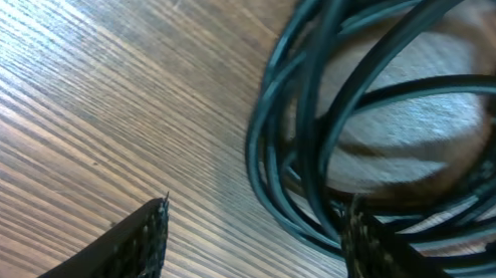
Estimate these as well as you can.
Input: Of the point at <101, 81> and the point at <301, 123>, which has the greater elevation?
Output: It's the point at <301, 123>.
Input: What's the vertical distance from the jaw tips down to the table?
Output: The drop is 3.9 cm.
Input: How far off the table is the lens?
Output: The camera is at 10.3 cm.
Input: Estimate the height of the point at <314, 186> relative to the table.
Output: Its height is 2.3 cm.
